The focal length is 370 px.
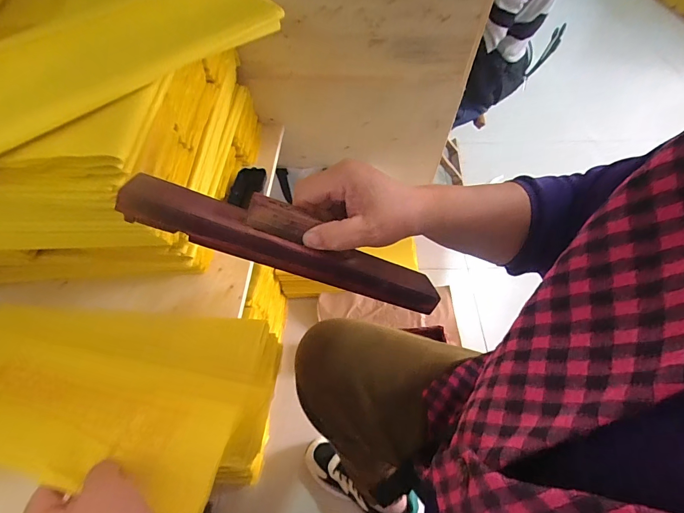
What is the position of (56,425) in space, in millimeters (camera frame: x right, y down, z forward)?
(-246, 146, 328)

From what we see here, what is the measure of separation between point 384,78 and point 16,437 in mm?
720

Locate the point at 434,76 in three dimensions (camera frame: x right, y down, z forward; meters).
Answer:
(0.176, -0.340, 0.704)

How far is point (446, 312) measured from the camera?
0.942 meters

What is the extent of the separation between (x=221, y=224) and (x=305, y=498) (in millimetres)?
685

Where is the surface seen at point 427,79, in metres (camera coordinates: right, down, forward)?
(0.163, -0.336, 0.711)

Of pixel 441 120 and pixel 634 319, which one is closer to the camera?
pixel 634 319

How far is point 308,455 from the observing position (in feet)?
2.478

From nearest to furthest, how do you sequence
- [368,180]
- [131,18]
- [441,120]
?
[368,180], [131,18], [441,120]

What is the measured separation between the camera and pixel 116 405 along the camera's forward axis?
1.132ft

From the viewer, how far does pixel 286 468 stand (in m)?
0.762

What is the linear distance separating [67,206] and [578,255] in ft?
1.436

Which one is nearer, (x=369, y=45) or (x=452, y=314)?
(x=369, y=45)

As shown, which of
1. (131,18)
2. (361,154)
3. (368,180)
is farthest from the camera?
(361,154)

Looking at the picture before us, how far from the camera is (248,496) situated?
2.381 ft

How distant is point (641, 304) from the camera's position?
0.603 ft

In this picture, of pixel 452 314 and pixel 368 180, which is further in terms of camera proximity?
pixel 452 314

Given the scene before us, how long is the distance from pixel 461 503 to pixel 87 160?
1.288ft

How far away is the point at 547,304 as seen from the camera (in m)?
0.227

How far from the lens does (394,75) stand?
70.5 cm

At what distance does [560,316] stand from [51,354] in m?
0.501

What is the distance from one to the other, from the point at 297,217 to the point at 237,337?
0.212 m

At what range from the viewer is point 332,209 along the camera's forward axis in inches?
12.31
